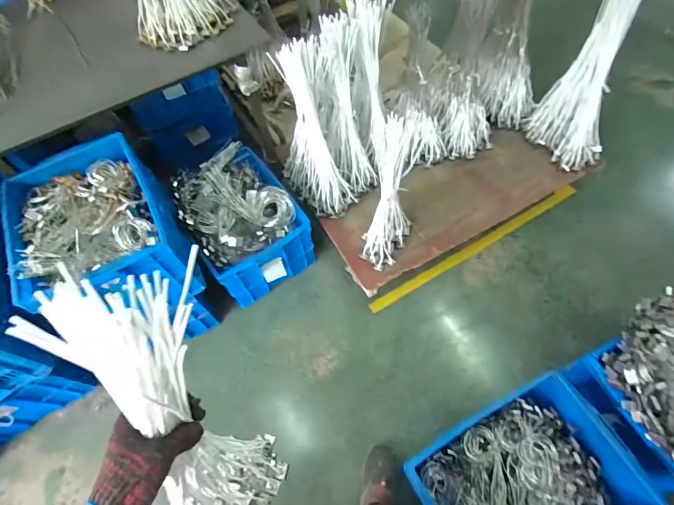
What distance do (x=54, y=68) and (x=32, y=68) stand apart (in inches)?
2.65

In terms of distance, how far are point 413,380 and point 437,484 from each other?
14.75 inches

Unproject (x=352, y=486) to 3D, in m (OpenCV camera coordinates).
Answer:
(0.054, 0.806, 1.255)

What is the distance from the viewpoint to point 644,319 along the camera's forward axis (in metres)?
1.068

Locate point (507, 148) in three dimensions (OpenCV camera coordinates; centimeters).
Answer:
(73.3, -44.9, 157.4)

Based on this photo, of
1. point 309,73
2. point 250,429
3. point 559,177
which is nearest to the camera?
point 309,73

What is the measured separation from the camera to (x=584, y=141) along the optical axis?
4.775 feet

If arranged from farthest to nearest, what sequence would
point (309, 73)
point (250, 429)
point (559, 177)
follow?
point (559, 177) → point (250, 429) → point (309, 73)

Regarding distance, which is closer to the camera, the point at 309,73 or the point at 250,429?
the point at 309,73

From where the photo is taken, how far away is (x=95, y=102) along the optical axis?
1176 millimetres

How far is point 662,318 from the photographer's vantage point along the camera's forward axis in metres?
1.014

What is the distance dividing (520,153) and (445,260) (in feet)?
1.815

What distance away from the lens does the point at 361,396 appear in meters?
1.426

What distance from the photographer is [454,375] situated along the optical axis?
1.444 meters

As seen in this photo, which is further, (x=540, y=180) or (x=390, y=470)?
(x=540, y=180)

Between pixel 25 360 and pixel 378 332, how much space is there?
119.4 cm

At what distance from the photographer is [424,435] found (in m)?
1.339

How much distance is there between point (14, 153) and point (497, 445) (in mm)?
1770

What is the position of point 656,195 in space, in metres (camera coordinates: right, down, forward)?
(1.590, -0.286, 1.817)

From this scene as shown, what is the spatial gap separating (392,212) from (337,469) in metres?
0.939

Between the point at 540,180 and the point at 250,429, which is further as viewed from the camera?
the point at 540,180

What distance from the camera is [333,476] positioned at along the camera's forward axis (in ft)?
4.178

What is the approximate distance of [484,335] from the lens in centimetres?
152.7
